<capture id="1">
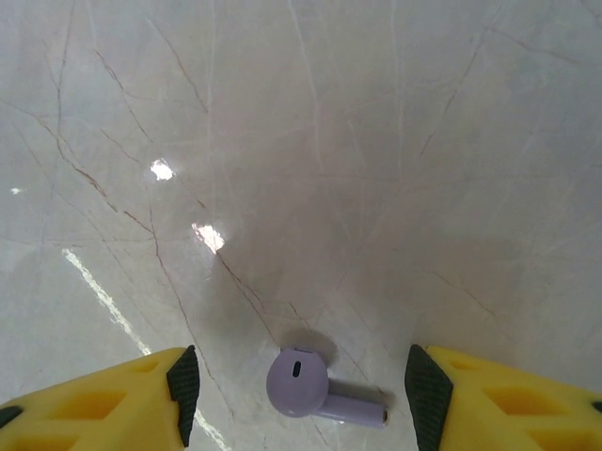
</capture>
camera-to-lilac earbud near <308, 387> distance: 93 mm
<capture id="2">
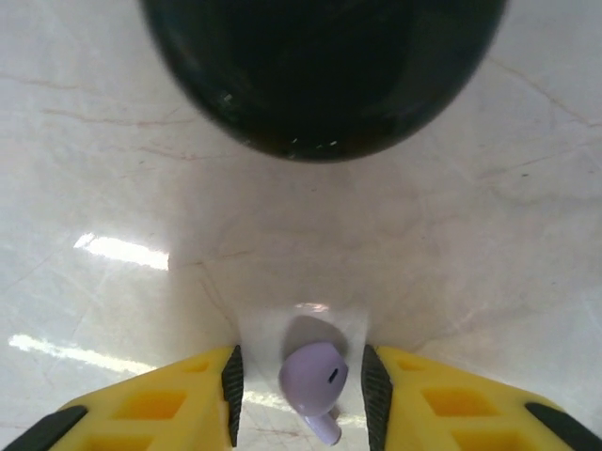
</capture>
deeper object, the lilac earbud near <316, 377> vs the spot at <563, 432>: the lilac earbud near <316, 377>
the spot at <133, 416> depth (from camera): 67 mm
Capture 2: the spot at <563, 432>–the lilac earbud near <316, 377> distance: 46 mm
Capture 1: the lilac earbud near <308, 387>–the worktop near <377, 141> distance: 62 mm
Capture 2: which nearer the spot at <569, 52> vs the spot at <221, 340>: the spot at <569, 52>
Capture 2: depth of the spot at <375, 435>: 81 mm
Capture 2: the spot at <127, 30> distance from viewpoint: 63 mm
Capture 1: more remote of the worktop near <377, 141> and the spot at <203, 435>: the spot at <203, 435>
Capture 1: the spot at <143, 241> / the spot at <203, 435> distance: 64 mm
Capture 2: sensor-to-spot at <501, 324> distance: 86 mm
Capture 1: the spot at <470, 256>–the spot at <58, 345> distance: 126 mm
